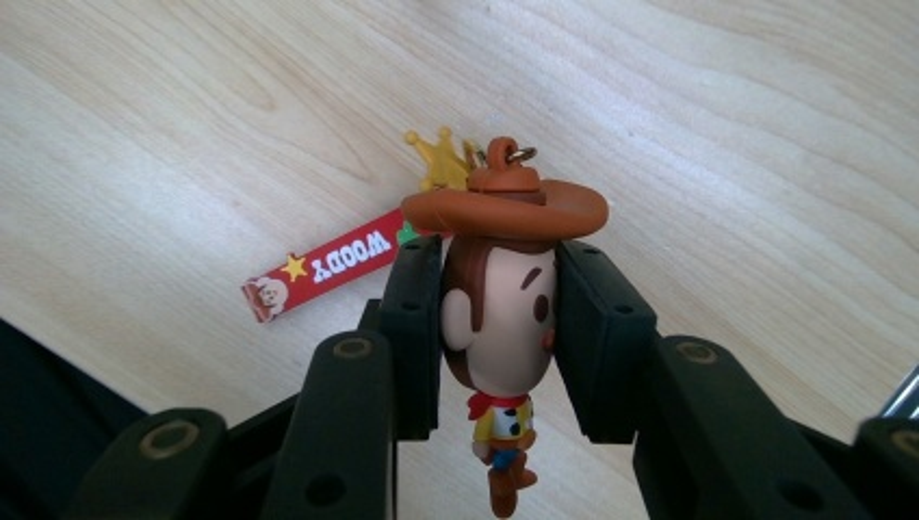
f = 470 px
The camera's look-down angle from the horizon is 85 degrees.
